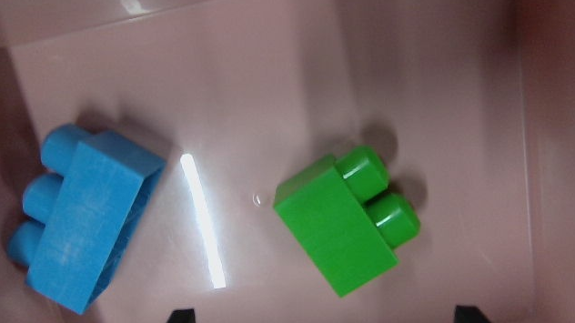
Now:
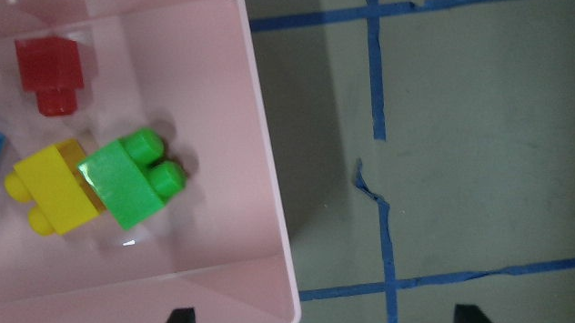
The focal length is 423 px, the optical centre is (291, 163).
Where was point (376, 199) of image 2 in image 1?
out of view
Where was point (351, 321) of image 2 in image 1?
out of view
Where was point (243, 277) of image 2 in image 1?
out of view
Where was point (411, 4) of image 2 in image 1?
out of view
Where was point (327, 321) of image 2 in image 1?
out of view
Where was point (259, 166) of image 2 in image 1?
[515, 195]
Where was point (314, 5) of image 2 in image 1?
out of view
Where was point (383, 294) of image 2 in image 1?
out of view
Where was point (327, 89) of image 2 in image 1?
out of view
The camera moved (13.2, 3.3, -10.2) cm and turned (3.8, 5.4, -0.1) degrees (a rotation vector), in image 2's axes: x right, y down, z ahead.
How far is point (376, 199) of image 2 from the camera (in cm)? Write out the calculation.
Same point in image 1: out of view, so can't triangulate
Estimated depth ≈ 36.3 cm
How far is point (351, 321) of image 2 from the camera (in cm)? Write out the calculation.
Same point in image 1: out of view, so can't triangulate
Estimated depth ≈ 38.8 cm
